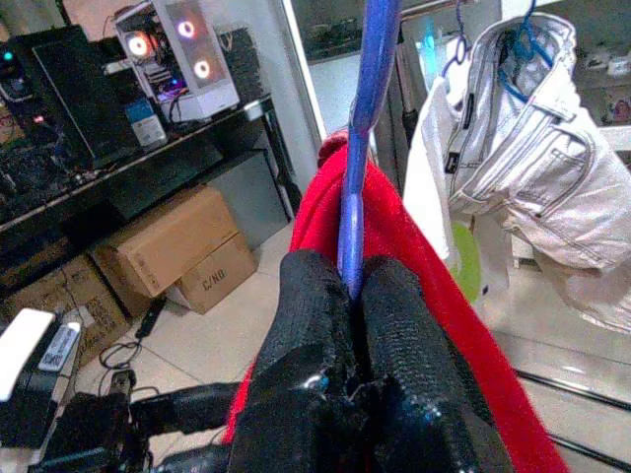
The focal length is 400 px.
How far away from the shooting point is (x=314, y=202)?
0.359ft

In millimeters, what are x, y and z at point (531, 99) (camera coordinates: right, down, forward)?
(255, -154, 460)

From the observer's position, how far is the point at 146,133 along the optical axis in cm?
149.0

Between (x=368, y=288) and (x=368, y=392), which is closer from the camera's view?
(x=368, y=392)

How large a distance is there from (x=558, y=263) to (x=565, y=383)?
52.6 centimetres

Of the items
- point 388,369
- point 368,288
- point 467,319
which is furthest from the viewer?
point 467,319

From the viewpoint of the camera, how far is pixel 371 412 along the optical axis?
60 millimetres

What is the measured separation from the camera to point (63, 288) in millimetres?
1527

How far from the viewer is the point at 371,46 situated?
0.239 ft

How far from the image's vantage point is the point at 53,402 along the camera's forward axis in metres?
0.165

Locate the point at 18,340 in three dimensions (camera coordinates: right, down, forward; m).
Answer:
(-0.122, 0.045, 0.164)

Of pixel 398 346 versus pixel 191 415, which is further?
pixel 191 415

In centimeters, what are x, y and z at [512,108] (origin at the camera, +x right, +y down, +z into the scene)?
(29.8, -18.2, 59.1)

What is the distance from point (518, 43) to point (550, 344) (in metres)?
0.786

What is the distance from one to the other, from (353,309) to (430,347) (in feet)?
0.065

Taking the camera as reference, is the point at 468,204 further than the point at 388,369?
Yes

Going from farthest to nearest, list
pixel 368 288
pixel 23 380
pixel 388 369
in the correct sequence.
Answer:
pixel 23 380 → pixel 368 288 → pixel 388 369

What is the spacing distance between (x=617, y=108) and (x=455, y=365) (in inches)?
45.03

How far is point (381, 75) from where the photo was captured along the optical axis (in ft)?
0.249

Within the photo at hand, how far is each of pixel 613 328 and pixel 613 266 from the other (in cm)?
13.3

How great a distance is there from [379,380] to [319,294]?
19 millimetres

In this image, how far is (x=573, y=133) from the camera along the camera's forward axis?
0.447m

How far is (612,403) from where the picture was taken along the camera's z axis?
2.772 ft
